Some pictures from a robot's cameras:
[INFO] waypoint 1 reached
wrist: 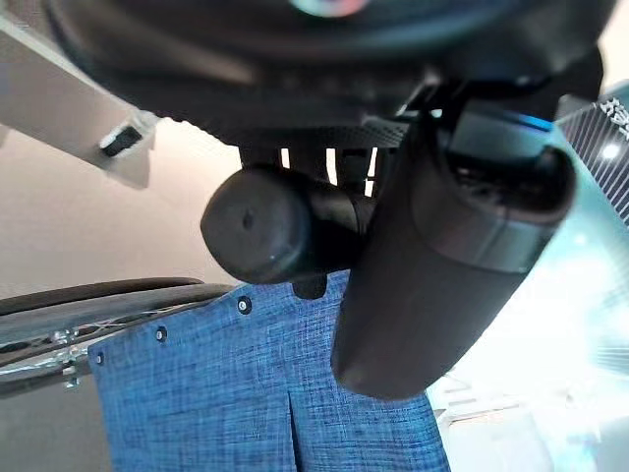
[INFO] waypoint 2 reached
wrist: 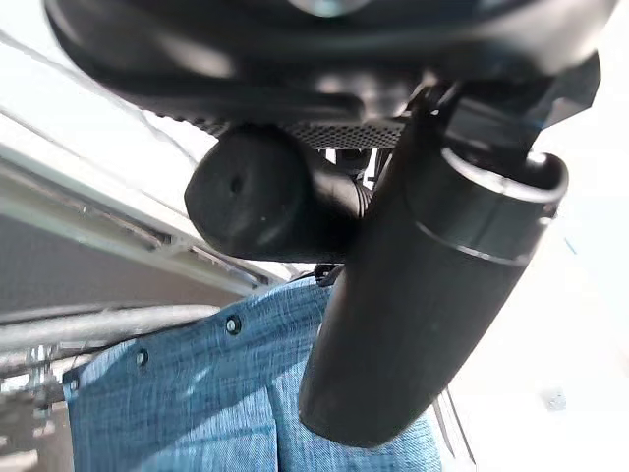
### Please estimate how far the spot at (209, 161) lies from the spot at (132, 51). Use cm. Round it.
2

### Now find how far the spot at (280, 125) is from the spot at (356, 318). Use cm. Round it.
4

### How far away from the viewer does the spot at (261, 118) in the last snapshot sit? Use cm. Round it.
6

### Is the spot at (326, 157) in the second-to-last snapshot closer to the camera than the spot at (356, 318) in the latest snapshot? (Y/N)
N

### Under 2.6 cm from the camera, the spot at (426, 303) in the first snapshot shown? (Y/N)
N

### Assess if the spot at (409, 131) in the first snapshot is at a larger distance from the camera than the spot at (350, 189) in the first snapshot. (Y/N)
N

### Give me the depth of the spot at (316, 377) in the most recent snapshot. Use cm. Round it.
7

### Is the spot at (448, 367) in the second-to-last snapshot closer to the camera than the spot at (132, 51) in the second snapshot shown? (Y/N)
N

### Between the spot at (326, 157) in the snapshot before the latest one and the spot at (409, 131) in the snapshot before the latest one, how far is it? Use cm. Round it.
5

